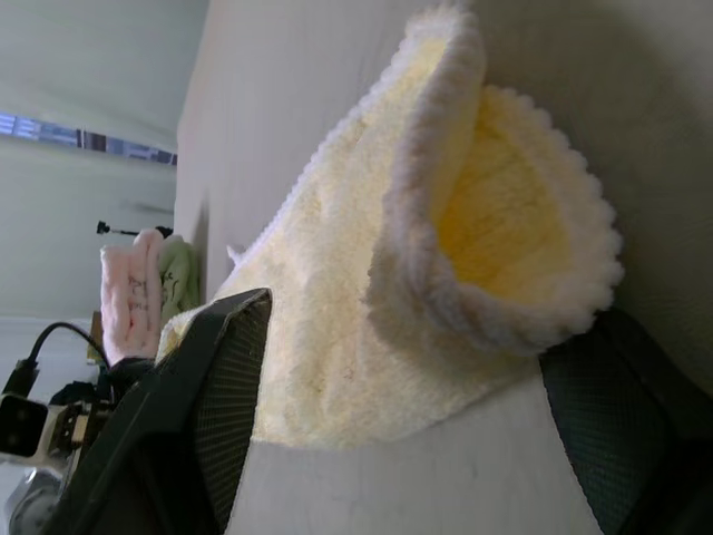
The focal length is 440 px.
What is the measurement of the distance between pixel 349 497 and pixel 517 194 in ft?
0.433

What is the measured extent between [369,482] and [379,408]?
0.152 feet

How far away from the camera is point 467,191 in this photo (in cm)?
8.9

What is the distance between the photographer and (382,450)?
5.58 inches

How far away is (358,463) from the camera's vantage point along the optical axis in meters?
0.156

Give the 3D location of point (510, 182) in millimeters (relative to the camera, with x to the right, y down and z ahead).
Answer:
(31, -16, 86)

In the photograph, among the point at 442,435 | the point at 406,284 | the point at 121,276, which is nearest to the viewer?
the point at 406,284

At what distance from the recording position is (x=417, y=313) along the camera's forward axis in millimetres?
75

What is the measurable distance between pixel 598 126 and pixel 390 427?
88 mm

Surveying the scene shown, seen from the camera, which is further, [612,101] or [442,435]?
[442,435]

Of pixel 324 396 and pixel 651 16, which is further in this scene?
pixel 324 396

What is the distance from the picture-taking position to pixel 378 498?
0.145m

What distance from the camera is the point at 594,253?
2.79 inches

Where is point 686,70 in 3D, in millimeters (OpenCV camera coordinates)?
(57, -33, 74)

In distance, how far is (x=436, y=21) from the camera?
0.113 metres

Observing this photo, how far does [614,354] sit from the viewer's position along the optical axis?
0.214ft

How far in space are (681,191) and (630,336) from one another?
2.7cm

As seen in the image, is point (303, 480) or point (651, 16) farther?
point (303, 480)

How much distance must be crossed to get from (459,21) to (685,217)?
0.061 m

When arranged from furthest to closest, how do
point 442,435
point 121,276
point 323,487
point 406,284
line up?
point 121,276
point 323,487
point 442,435
point 406,284

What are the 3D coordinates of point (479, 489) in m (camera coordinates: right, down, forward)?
(0.032, 0.055, 0.107)

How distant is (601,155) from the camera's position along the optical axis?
0.083 m
